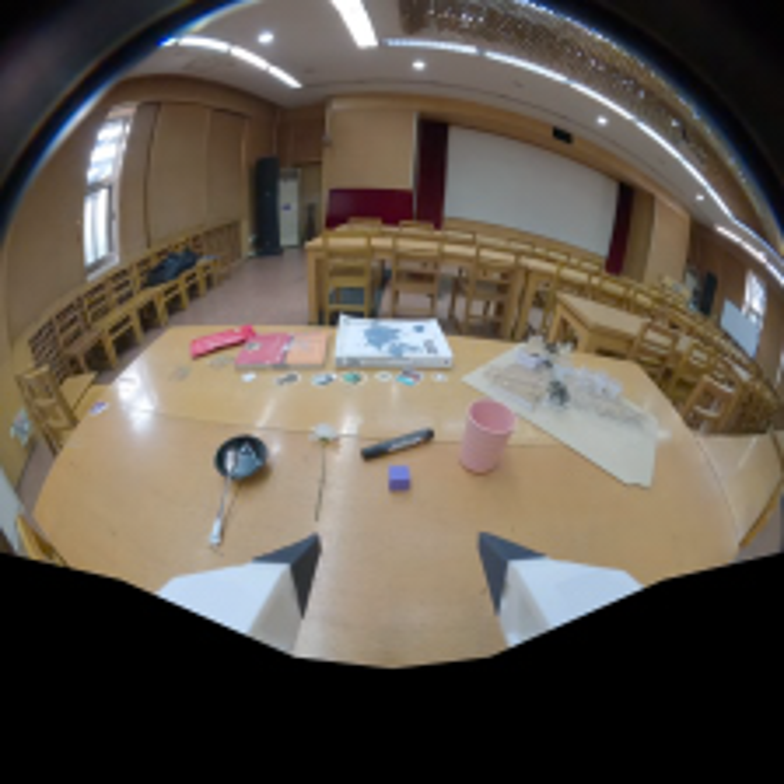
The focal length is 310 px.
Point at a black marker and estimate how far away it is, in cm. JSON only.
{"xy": [397, 446], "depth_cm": 51.2}
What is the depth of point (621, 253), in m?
5.313
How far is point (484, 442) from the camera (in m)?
0.444
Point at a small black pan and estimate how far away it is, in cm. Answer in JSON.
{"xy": [239, 463], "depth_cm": 44.9}
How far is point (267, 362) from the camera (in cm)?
69.8
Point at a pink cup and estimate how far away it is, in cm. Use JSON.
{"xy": [488, 435], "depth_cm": 43.4}
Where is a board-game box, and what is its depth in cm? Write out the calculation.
Location: (393, 341)
Edge pixels: (338, 341), (450, 345)
Size in pixels = √((450 - 338)² + (345 - 341)²) = 112 px
Actual size ≈ 28.8 cm
Distance from the camera = focal length · actual size / size in pixels = 310 · 28.8 / 112 = 79.7 cm
